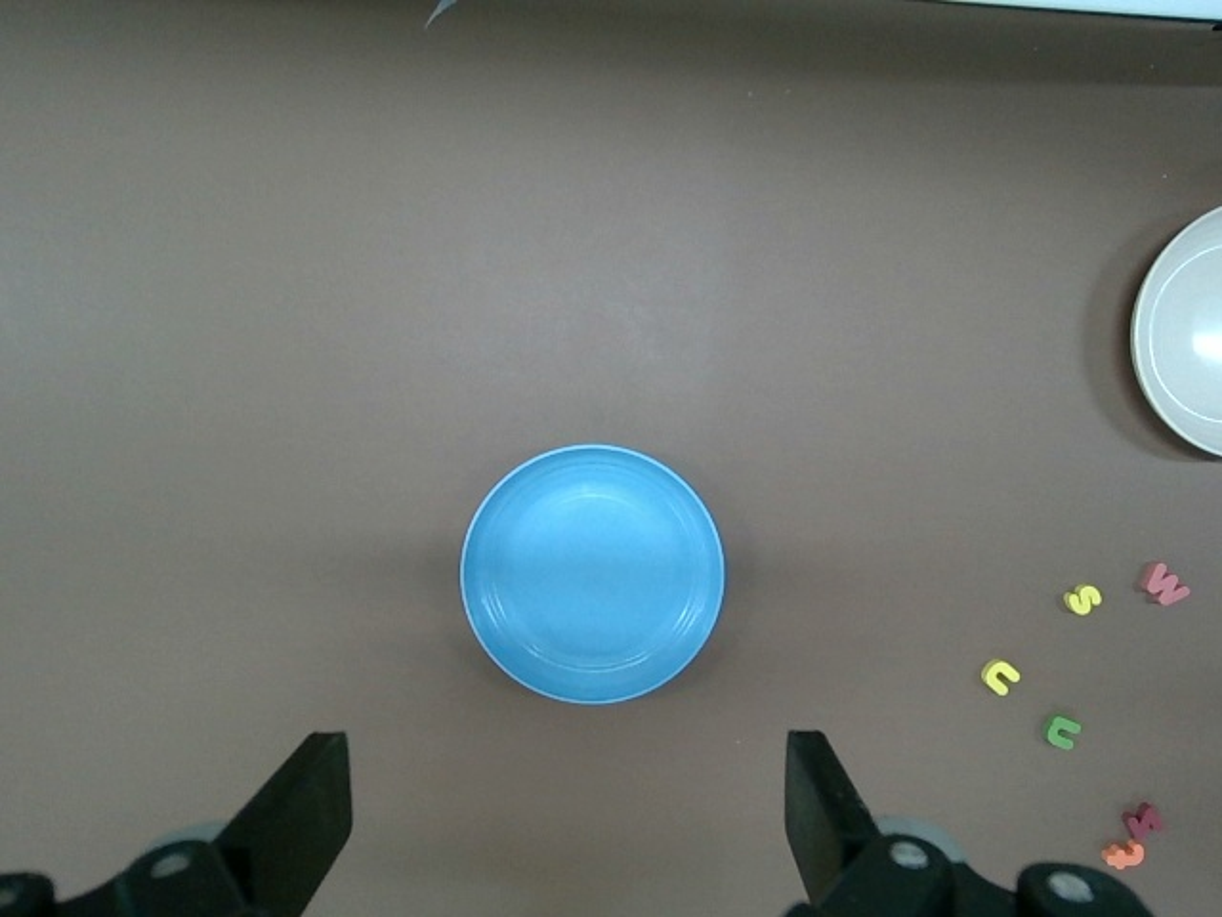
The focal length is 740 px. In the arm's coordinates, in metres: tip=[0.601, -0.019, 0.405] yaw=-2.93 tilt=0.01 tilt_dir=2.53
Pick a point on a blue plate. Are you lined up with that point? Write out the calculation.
Blue plate: at (592, 574)
Spot straight below the gripper: (599, 497)
Offset right in the image: about -0.007 m
Offset up in the image: about -0.060 m
Image right, in the arm's axes = (cos(yaw), sin(yaw)) = (cos(-2.93), sin(-2.93)) = (-0.978, -0.210)
Image up, in the arm's axes = (-sin(yaw), cos(yaw)) = (0.210, -0.978)
Move = offset right * image right + offset up * image up = -0.007 * (-0.978, -0.210) + (-0.060) * (0.210, -0.978) = (-0.006, 0.060) m
Goal = tip + move = (0.601, -0.019) + (-0.006, 0.060) = (0.595, 0.041) m
Length of the move = sqrt((-0.006)^2 + 0.060^2) = 0.060 m
Lined up (within 0.02 m)? 0.060 >= 0.02, so no
